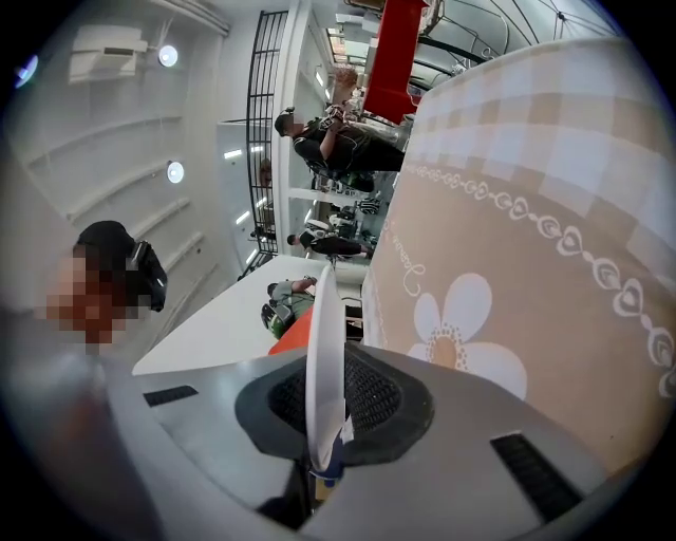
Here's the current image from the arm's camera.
<question>What's the front-to-back distance from the spot at x=354, y=147 to the spot at x=220, y=246, relative to the camera?
A. 4.62 m
B. 7.41 m</question>
<answer>A.</answer>
<question>Between the spot at x=349, y=299 and the spot at x=389, y=327, what's closest to the camera?
A. the spot at x=349, y=299
B. the spot at x=389, y=327</question>
<answer>B.</answer>
<question>From the spot at x=354, y=147, how far is the spot at x=389, y=327?
A. 1.44 m
B. 2.27 m</question>
<answer>A.</answer>
<question>what depth is the spot at x=259, y=339 at
A. 1.16 m
B. 2.08 m</question>
<answer>B.</answer>
<question>At what distance from the camera does the spot at x=395, y=130 appear?
A. 2.34 m
B. 13.64 m
C. 4.22 m
D. 7.58 m</question>
<answer>A.</answer>
<question>What distance separates the spot at x=456, y=268 from the camera?
A. 0.47 m
B. 0.32 m
C. 0.15 m
D. 0.22 m</question>
<answer>C.</answer>
<question>How far is the spot at x=456, y=268 to the spot at x=395, y=130?
A. 1.89 m
B. 3.46 m</question>
<answer>B.</answer>
